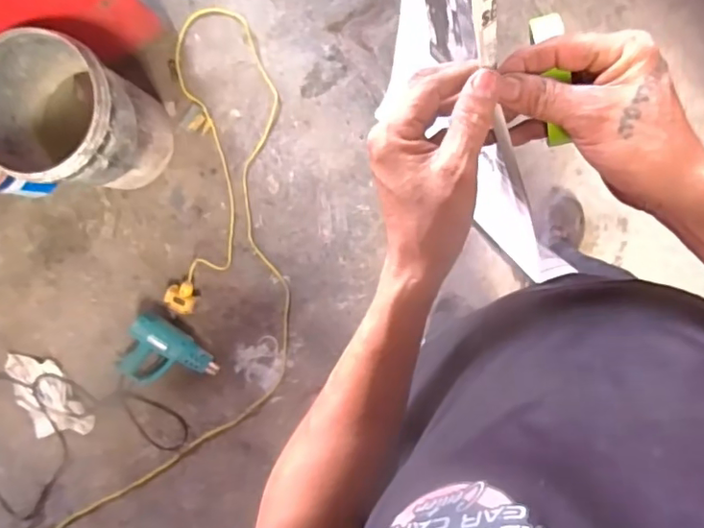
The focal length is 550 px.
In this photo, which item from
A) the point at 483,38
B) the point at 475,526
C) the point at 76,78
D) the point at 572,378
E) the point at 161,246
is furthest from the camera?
the point at 161,246

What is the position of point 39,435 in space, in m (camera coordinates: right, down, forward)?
(-0.839, 0.463, 1.509)

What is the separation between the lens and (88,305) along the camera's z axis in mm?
1517

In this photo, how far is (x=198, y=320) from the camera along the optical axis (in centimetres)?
148.7

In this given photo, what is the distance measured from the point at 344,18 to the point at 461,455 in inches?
52.82

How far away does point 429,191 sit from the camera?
0.334 m

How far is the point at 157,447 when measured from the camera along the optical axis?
1476 mm

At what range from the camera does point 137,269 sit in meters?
1.495

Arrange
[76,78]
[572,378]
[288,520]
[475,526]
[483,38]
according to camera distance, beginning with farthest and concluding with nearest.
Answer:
[76,78]
[288,520]
[483,38]
[572,378]
[475,526]

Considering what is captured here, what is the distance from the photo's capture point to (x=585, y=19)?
4.246 feet

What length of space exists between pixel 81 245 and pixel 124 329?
0.259 metres

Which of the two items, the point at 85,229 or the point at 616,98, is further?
the point at 85,229

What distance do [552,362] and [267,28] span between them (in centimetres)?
132.9

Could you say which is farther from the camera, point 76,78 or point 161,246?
point 161,246

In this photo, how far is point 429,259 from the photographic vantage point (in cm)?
34.8

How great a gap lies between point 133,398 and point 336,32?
1.087 m

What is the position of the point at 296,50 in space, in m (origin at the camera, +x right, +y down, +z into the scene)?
(-0.141, -0.547, 1.425)

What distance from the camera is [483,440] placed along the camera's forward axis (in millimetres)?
281

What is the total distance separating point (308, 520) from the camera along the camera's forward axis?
36.7cm

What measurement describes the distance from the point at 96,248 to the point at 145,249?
12.4 centimetres

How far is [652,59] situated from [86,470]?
1.652 meters

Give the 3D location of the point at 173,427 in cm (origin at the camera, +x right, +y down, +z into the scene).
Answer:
(-47.5, 43.8, 147.8)

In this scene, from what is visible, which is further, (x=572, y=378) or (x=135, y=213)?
(x=135, y=213)
